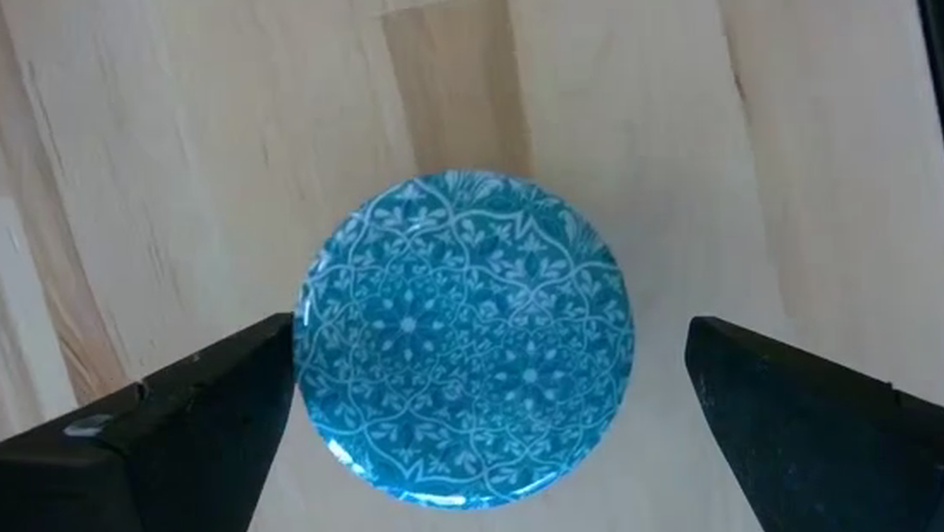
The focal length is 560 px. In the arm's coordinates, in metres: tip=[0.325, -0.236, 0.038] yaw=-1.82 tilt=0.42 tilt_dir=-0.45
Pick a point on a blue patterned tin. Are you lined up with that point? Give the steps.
Blue patterned tin: pixel (467, 339)
Spot straight below the gripper: (496, 351)
Gap right in the picture ≈ -0.007 m
Gap up in the picture ≈ 0.003 m
Picture right, in the arm's axes = (cos(yaw), sin(yaw)) = (cos(-1.82), sin(-1.82)) = (-0.247, -0.969)
Picture up, in the arm's axes = (-sin(yaw), cos(yaw)) = (0.969, -0.247)
Move = gap right × picture right + gap up × picture up = -0.007 × (-0.247, -0.969) + 0.003 × (0.969, -0.247) = (0.005, 0.006) m
Goal = tip + move = (0.325, -0.236) + (0.005, 0.006) = (0.330, -0.230) m
Distance to move = √(0.005² + 0.006²) = 0.008 m
Lined up (within 0.02 m)? 0.008 < 0.02, so yes
